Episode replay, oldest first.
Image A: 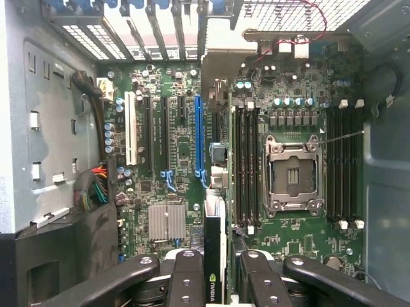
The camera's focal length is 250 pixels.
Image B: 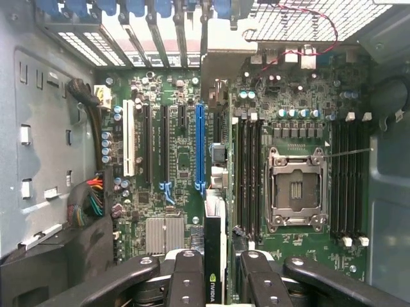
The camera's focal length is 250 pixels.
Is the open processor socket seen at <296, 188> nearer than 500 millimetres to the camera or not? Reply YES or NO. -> YES
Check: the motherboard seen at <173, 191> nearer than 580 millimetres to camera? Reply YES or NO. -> YES
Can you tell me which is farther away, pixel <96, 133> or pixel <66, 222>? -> pixel <96, 133>
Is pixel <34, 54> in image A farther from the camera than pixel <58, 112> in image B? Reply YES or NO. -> NO
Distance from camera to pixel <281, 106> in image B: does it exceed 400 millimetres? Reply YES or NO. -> NO
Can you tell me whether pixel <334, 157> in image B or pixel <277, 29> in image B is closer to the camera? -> pixel <277, 29> in image B
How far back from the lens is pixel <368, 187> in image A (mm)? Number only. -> 309
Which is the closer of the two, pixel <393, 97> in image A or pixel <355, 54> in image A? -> pixel <393, 97> in image A
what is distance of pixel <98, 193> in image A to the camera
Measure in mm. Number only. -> 275
